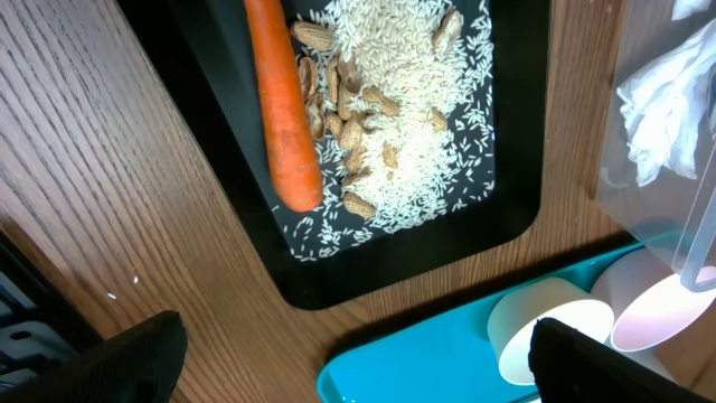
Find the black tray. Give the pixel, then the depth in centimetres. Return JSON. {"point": [403, 269], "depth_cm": 26}
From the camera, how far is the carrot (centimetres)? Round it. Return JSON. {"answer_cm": 19}
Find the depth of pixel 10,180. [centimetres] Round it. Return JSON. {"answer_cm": 20}
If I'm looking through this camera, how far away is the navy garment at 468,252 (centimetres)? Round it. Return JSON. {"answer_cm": null}
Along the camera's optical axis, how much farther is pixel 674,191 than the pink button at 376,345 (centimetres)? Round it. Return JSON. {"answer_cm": null}
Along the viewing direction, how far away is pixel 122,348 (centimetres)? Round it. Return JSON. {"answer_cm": 7}
